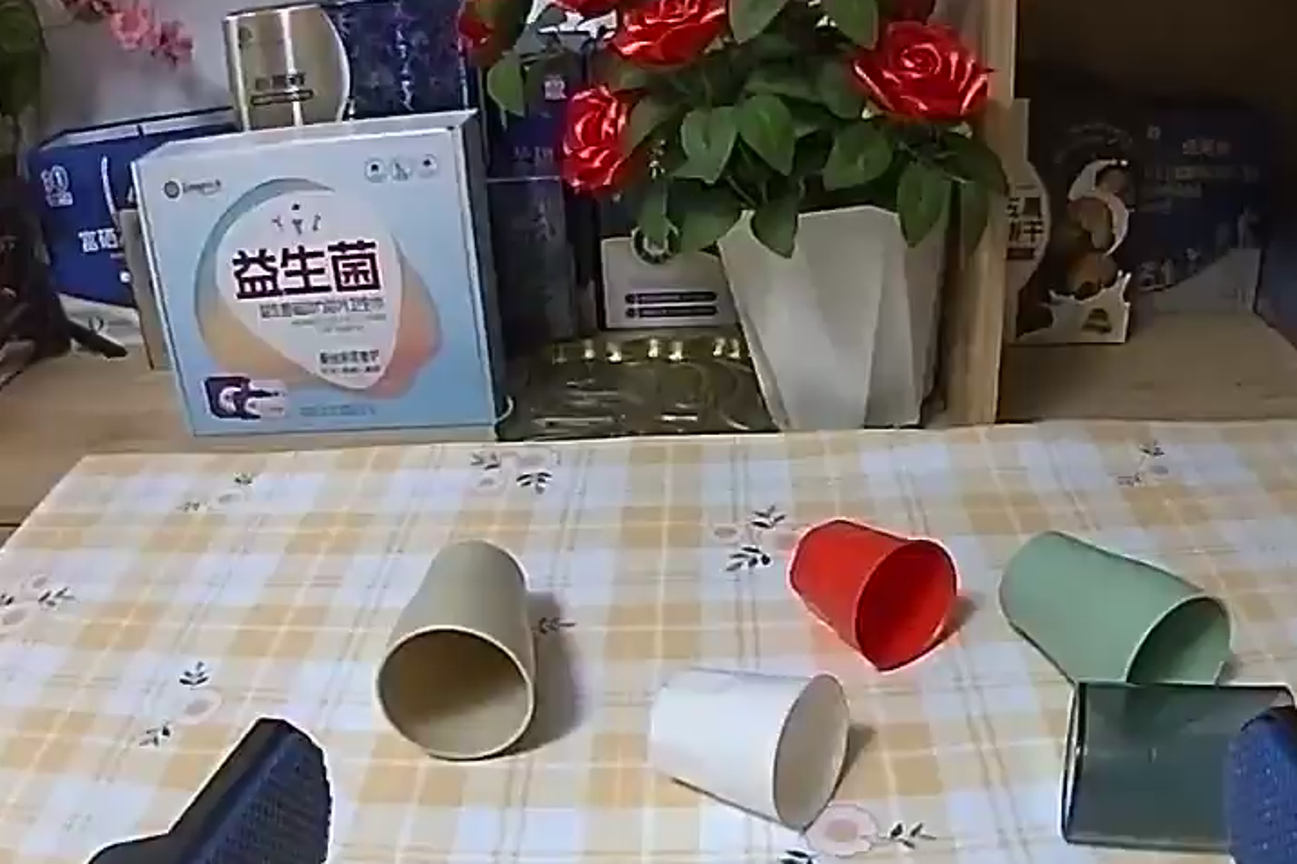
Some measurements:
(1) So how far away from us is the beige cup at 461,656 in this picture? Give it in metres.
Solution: Approximately 0.504 metres
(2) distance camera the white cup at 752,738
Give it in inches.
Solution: Approximately 16.5 inches
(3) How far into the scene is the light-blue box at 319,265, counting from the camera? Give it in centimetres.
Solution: Approximately 78.6 centimetres
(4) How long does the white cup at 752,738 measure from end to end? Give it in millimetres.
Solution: Approximately 83 millimetres
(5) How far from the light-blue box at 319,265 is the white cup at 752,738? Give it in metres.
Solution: Approximately 0.545 metres
